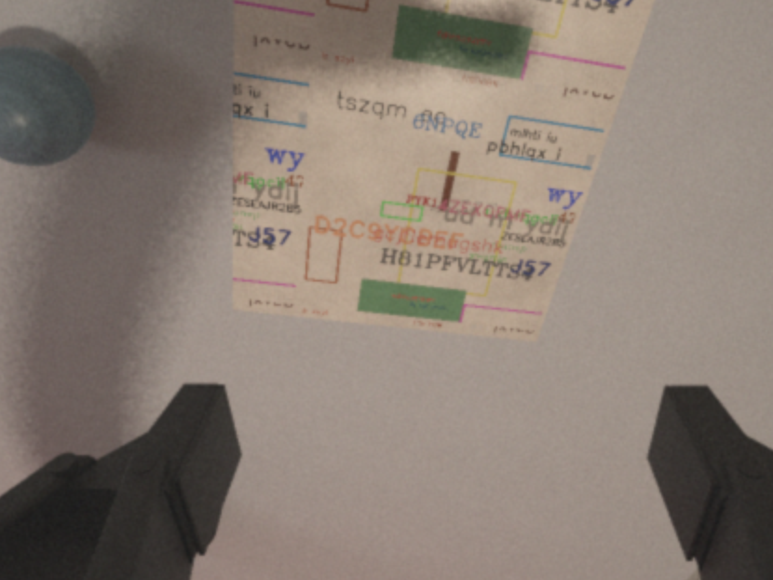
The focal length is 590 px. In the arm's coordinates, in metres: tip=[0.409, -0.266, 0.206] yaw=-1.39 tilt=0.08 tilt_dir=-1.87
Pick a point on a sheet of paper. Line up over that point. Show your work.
Sheet of paper: at (431, 34)
Where the gripper would land: (413, 110)
Gap right in the image ~ 0.010 m
Gap up in the image ~ 0.040 m
Image right, in the arm's axes = (cos(yaw), sin(yaw)) = (cos(-1.39), sin(-1.39)) = (0.180, -0.984)
Image up, in the arm's axes = (-sin(yaw), cos(yaw)) = (0.984, 0.180)
Move = gap right * image right + gap up * image up = 0.010 * (0.180, -0.984) + 0.040 * (0.984, 0.180) = (0.041, -0.003) m
Target = tip + move = (0.409, -0.266) + (0.041, -0.003) = (0.450, -0.269) m
Length of the move = sqrt(0.041**2 + (-0.003)**2) = 0.041 m
Lined up already (within 0.02 m)? 0.041 >= 0.02, so no
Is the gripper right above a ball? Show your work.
Ball: at (25, 105)
Where the gripper would land: (413, 110)
Gap right in the image ~ -0.174 m
Gap up in the image ~ 0.025 m
Image right, in the arm's axes = (cos(yaw), sin(yaw)) = (cos(-1.39), sin(-1.39)) = (0.180, -0.984)
Image up, in the arm's axes = (-sin(yaw), cos(yaw)) = (0.984, 0.180)
Move = gap right * image right + gap up * image up = -0.174 * (0.180, -0.984) + 0.025 * (0.984, 0.180) = (-0.007, 0.176) m
Target = tip + move = (0.409, -0.266) + (-0.007, 0.176) = (0.402, -0.090) m
Length of the move = sqrt((-0.007)**2 + 0.176**2) = 0.176 m
Lined up (within 0.02 m)? 0.176 >= 0.02, so no
